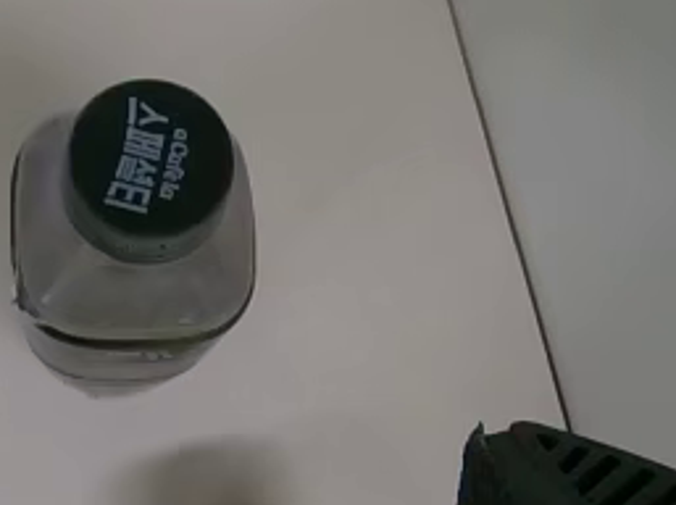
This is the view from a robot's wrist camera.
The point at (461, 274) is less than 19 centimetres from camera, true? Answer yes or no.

no

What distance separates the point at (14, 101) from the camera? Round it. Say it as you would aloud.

forty centimetres

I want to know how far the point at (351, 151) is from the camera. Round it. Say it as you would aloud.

forty-three centimetres

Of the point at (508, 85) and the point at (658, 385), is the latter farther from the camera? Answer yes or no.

no

